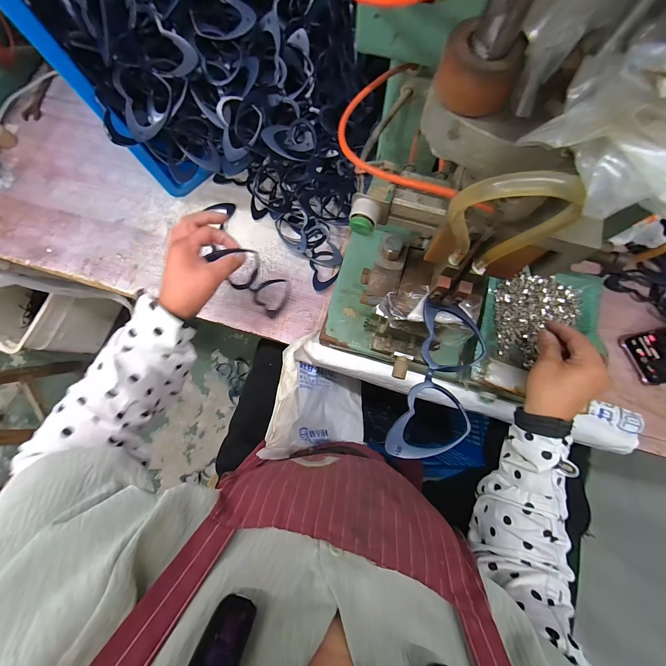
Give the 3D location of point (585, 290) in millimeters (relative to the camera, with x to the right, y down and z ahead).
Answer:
(351, -59, 397)

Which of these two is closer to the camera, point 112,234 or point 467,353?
point 467,353

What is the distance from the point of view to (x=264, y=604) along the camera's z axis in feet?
0.608

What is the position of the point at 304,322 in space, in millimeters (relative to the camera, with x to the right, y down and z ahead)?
(-46, -17, 469)

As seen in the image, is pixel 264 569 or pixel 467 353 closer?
pixel 264 569

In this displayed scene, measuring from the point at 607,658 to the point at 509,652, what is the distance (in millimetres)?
1095

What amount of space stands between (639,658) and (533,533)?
0.870 m

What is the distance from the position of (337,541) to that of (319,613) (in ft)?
0.159

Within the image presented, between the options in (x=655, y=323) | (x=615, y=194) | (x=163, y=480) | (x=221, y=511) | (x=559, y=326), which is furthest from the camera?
(x=163, y=480)

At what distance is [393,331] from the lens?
0.369m

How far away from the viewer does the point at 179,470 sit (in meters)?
1.099

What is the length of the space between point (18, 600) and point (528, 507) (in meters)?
0.415

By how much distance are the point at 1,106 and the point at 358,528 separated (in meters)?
0.953

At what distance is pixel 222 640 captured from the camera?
0.152m

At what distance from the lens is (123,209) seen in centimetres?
52.1

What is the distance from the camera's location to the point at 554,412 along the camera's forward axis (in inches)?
12.04

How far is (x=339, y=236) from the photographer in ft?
1.638

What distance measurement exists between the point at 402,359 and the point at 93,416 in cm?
34.2

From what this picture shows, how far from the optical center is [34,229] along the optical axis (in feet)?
1.701

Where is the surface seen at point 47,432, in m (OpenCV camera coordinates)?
(-0.278, 0.097, 0.278)

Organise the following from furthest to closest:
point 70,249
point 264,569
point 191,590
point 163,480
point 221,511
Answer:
1. point 163,480
2. point 70,249
3. point 221,511
4. point 264,569
5. point 191,590

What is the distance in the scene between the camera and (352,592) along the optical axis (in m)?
0.204

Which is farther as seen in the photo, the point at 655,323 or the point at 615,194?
the point at 655,323
